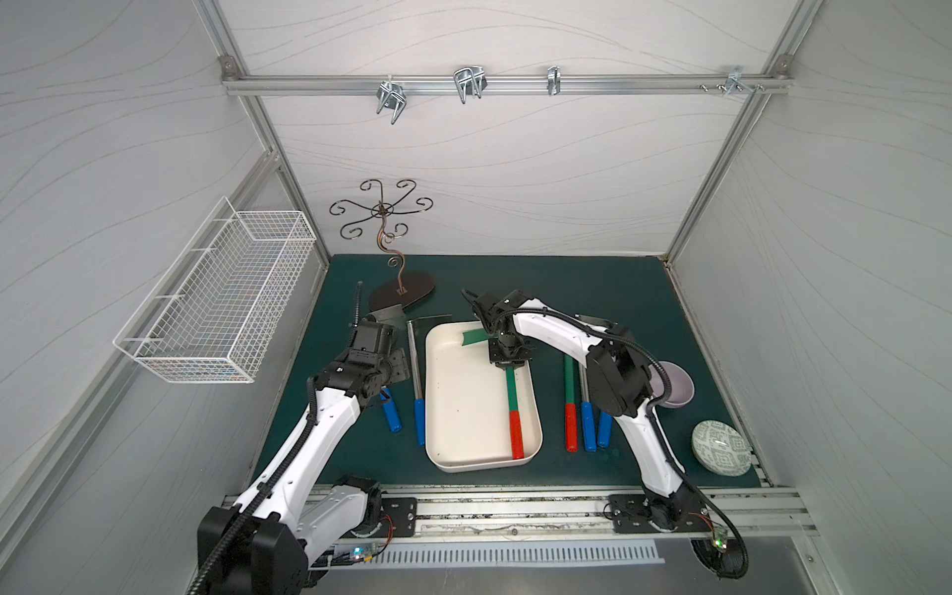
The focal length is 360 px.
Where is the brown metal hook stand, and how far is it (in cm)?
(403, 290), 112.1 cm
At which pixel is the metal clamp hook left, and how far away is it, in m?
(392, 95), 0.779 m
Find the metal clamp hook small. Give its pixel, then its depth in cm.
(554, 84), 79.3 cm
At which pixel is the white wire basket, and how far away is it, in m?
(214, 316), 0.696 m
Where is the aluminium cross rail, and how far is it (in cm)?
(234, 85), 78.6 cm
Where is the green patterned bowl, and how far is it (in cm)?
(720, 446), 83.6 cm
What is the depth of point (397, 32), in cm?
76.2
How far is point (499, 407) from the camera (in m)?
0.906
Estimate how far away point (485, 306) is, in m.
0.801
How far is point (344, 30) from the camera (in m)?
0.767
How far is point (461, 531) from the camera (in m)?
0.742
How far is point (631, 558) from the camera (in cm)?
71.3
